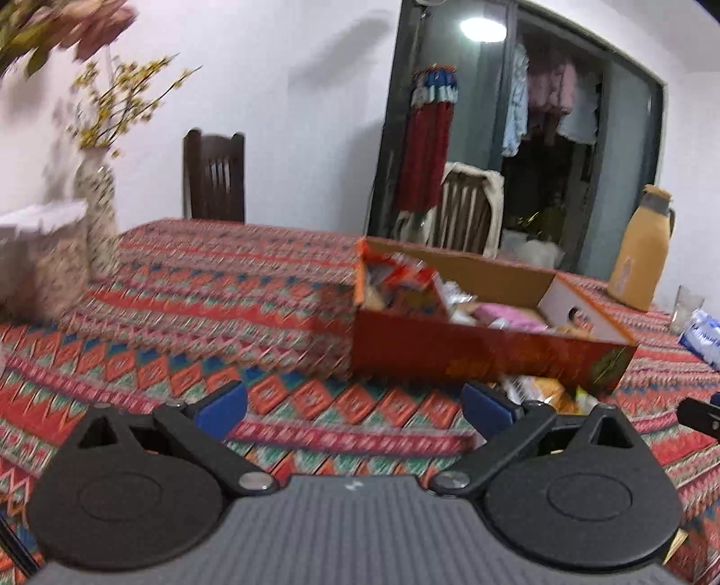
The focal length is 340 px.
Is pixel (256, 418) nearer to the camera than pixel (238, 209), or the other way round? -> pixel (256, 418)
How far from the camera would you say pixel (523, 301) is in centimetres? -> 50.6 cm
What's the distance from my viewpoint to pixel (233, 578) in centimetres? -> 3.4 cm
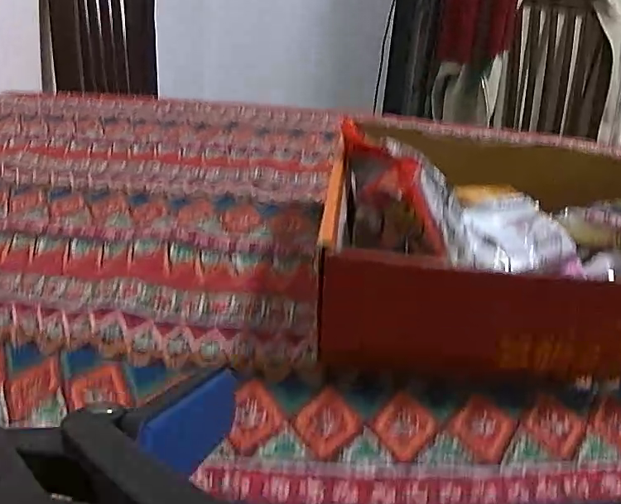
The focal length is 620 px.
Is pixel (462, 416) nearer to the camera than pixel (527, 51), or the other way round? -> pixel (462, 416)
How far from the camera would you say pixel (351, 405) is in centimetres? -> 29.2 cm
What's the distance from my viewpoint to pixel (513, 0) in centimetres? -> 149.6 cm
